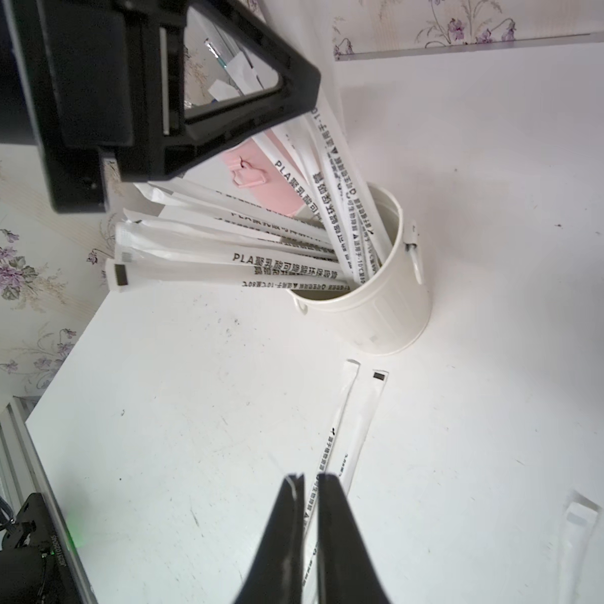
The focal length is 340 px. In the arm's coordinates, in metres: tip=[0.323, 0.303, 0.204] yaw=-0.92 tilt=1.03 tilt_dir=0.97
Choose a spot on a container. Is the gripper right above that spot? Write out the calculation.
Container: pixel (378, 315)
Where the gripper would land: (429, 495)
Gap right in the image ≈ -0.005 m
Gap up in the image ≈ 0.106 m
Image right, in the arm's axes = (cos(yaw), sin(yaw)) = (cos(-0.92), sin(-0.92)) = (0.606, -0.796)
Image up, in the arm's axes = (-sin(yaw), cos(yaw)) = (0.796, 0.606)
Move = gap right × image right + gap up × image up = -0.005 × (0.606, -0.796) + 0.106 × (0.796, 0.606) = (0.081, 0.068) m
Goal = tip + move = (0.323, 0.303) + (0.081, 0.068) = (0.404, 0.371) m
Distance to move = √(0.081² + 0.068²) = 0.106 m
Lined up (within 0.02 m)? 0.106 ≥ 0.02, so no
